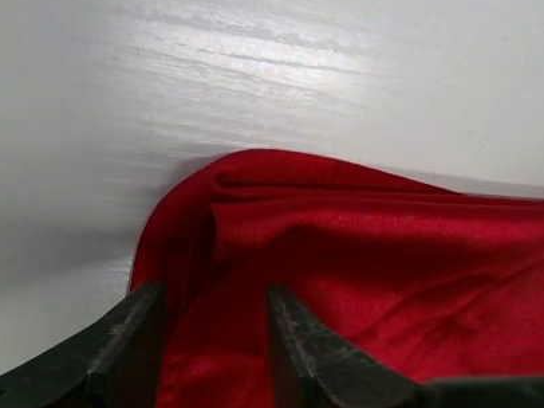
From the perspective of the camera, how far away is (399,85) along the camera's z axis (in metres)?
0.192

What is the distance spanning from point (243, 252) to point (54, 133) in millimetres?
67

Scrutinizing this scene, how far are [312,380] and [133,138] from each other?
0.098m

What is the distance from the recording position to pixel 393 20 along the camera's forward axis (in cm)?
18.2

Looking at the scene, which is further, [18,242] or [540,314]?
[540,314]

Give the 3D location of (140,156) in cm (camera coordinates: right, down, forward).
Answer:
(-3.9, -1.4, 15.4)

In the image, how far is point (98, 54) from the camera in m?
0.141

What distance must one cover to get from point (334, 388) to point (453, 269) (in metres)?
0.160

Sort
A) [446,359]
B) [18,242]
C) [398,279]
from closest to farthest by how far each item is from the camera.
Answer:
[18,242], [398,279], [446,359]

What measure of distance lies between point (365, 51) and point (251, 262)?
0.080 m

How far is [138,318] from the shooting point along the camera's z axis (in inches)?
4.32

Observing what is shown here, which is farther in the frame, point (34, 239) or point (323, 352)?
point (34, 239)

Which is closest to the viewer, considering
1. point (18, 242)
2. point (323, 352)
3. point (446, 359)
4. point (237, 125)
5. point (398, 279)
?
point (323, 352)

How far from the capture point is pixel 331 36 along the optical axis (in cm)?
17.3

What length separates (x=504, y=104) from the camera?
0.719ft

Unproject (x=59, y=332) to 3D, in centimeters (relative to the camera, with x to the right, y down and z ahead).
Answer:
(-6.7, 4.0, 15.7)

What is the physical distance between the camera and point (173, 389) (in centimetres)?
17.8

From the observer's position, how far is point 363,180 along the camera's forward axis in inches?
7.58

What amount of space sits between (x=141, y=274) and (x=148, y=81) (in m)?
0.059

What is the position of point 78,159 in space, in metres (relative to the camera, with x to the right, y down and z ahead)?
(-0.055, -0.013, 0.146)

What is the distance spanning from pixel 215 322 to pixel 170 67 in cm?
8.3

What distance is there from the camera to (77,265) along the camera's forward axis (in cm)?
15.4

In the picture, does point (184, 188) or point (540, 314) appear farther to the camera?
point (540, 314)
